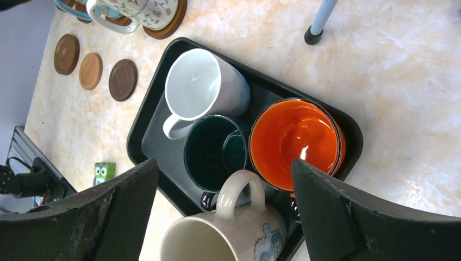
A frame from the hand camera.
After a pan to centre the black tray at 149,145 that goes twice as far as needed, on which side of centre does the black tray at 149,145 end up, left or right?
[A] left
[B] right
B

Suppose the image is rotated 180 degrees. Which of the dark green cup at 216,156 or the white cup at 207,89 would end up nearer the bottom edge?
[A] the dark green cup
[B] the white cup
B

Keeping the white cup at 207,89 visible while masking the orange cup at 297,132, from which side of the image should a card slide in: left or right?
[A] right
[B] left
A

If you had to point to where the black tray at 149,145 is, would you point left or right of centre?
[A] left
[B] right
A

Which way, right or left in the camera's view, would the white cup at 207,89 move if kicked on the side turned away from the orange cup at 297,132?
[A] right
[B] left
A

